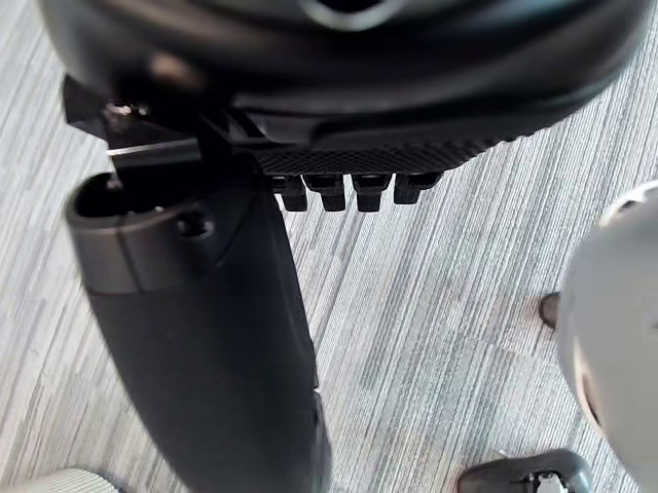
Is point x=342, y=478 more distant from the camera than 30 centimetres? Yes
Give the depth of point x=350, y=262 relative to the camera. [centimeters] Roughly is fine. Roughly 64 centimetres
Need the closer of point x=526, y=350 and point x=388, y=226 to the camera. Point x=526, y=350
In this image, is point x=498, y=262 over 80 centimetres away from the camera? No
